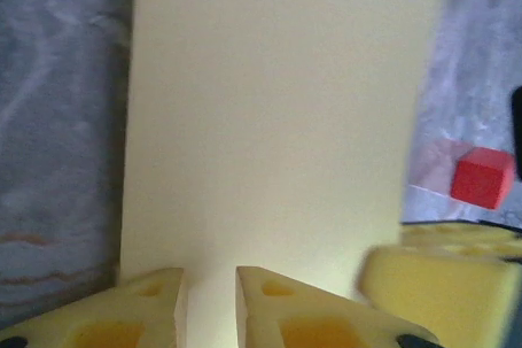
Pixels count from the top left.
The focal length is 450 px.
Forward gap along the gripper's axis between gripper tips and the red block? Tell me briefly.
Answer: Approx. 7.8 inches.
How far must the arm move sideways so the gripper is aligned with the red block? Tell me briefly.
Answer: 7.6 inches to the right or so.
